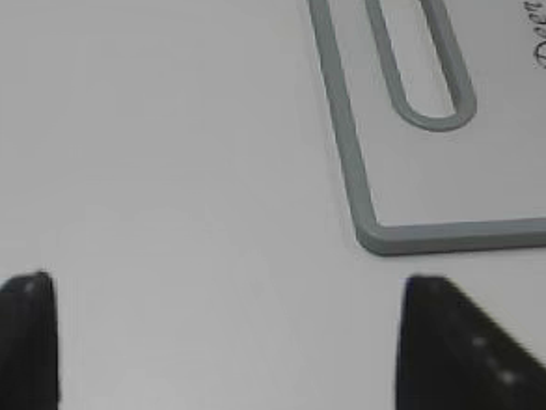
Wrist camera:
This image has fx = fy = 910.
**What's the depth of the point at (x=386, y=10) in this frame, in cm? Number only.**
47.7

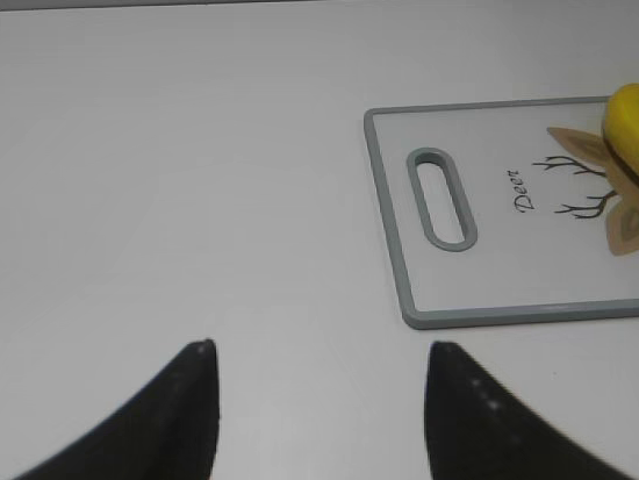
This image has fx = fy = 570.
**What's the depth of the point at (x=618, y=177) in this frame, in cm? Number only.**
47.3

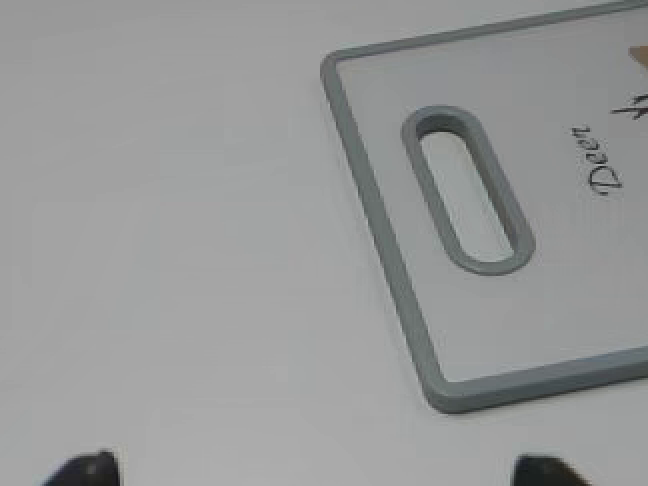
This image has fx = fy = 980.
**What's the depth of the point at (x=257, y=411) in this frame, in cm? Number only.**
39.8

